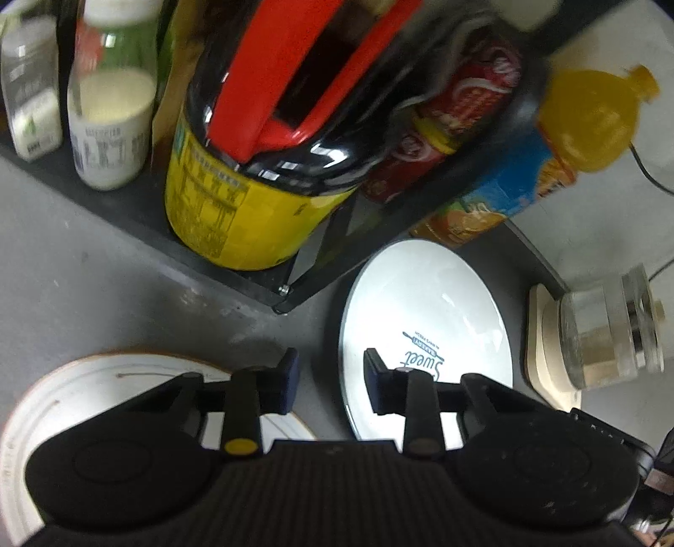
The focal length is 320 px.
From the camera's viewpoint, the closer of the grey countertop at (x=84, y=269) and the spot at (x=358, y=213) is the grey countertop at (x=84, y=269).
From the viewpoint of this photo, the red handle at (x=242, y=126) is 0.09 m away.
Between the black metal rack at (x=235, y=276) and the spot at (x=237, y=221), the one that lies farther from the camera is the black metal rack at (x=235, y=276).
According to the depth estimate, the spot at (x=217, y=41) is 0.09 m from the camera.
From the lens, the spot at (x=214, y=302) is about 0.19 m away.
